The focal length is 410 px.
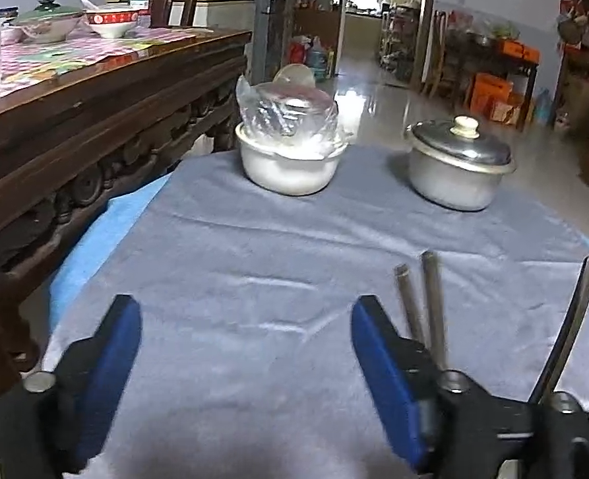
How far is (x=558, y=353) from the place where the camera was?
0.197m

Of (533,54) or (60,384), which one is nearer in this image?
(60,384)

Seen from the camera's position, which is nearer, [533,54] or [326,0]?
[533,54]

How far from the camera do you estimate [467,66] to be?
3942mm

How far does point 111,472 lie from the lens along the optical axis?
0.821 feet

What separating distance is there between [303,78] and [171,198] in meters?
2.341

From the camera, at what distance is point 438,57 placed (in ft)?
13.791

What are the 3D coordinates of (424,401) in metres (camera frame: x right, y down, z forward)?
(0.030, 0.037, 0.083)

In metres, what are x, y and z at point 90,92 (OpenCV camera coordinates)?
(-0.242, -0.175, 0.417)

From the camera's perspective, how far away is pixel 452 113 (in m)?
3.803

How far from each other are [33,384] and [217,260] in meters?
0.416

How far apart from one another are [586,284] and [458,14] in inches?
194.14

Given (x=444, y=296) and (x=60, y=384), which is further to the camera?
(x=444, y=296)

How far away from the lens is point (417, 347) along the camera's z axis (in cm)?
10.1

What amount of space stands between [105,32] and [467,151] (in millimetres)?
749

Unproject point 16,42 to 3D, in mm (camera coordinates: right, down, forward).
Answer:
(-617, -435, 671)

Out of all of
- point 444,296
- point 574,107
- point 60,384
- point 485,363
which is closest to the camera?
point 60,384

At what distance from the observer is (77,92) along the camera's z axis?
15.48 inches

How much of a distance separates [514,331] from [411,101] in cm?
399.3

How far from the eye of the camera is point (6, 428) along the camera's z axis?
5.9cm

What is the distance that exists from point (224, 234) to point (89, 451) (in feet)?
1.534

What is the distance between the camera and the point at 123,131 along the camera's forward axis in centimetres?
52.8

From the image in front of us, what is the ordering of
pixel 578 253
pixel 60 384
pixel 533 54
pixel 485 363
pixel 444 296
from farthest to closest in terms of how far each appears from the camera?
pixel 533 54
pixel 578 253
pixel 444 296
pixel 485 363
pixel 60 384
